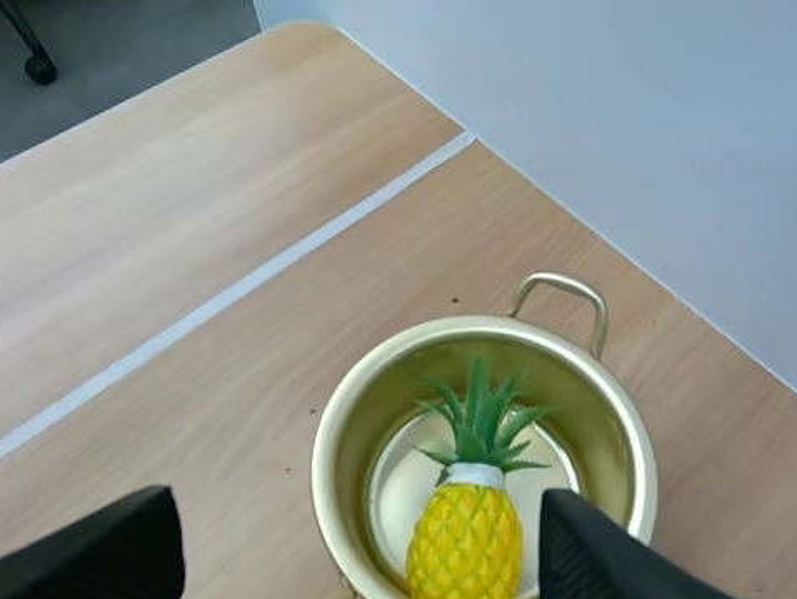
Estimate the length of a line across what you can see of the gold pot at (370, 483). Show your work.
Actual size ≈ 16.1 cm
Edges: (326, 541), (640, 420)
Size in the image = √((640 - 326)² + (541 - 420)²) = 337 px
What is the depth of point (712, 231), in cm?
38.1
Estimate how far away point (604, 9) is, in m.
0.346
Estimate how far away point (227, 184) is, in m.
0.485
